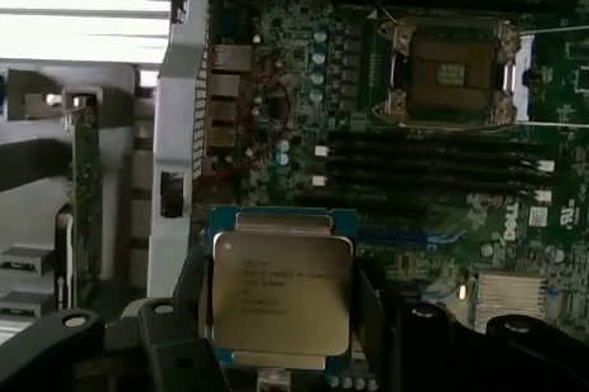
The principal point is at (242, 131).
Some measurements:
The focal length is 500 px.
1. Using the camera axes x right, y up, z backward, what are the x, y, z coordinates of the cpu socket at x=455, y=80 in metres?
[0.147, 0.035, -0.344]
